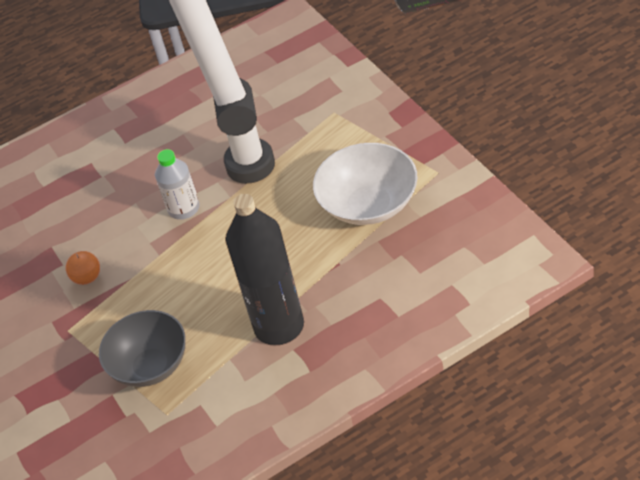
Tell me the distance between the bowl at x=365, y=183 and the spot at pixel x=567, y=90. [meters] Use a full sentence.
distance from the bowl at x=365, y=183 to the spot at pixel x=567, y=90 is roughly 1.48m

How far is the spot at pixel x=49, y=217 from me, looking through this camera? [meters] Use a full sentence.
Measured from the camera, the spot at pixel x=49, y=217 is 2.33m away.

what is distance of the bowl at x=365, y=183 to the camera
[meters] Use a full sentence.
Looking through the camera, the bowl at x=365, y=183 is about 2.26m away.

